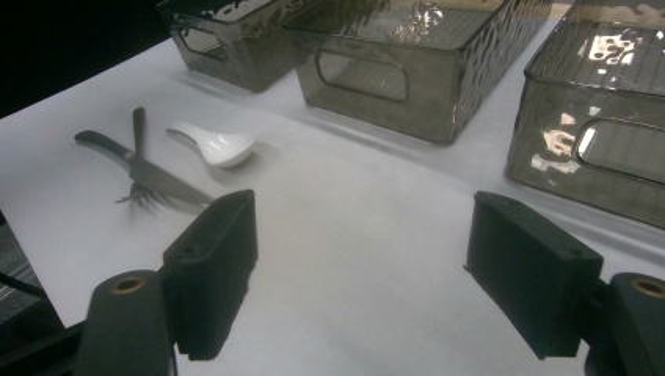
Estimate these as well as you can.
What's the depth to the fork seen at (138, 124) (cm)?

Roughly 36.0 centimetres.

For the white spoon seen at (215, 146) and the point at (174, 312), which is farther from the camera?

The white spoon seen at (215, 146).

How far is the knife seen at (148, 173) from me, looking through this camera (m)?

Roughly 0.297 metres.

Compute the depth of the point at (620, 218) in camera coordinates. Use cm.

Roughly 19.5 centimetres.

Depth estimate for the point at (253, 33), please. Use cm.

Roughly 32.6 centimetres.

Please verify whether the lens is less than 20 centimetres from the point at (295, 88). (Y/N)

N.

